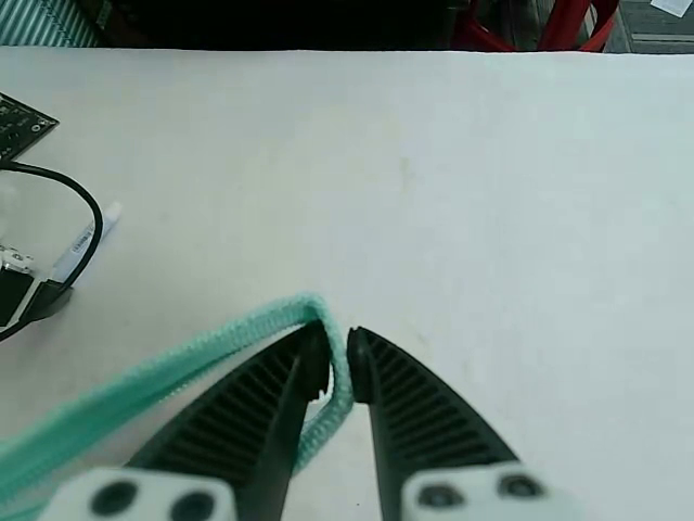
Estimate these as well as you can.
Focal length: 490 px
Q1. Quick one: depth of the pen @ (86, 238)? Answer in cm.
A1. 33.1

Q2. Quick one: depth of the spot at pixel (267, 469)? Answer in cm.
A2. 9.0

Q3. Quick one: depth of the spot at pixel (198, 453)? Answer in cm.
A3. 8.8

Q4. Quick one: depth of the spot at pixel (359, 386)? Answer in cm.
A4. 12.3

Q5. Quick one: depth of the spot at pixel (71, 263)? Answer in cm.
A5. 32.4

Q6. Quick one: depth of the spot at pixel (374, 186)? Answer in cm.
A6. 34.0

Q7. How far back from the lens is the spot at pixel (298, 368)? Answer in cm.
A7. 11.7

